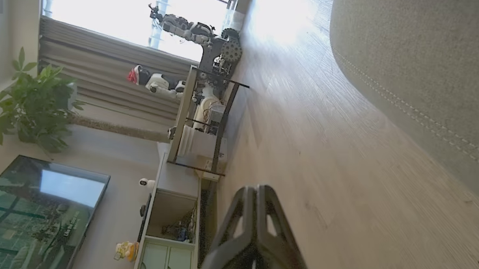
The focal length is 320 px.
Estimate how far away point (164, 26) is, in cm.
332.6
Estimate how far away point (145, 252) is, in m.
1.942
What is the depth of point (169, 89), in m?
3.566
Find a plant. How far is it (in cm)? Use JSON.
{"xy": [32, 115], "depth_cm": 304.3}
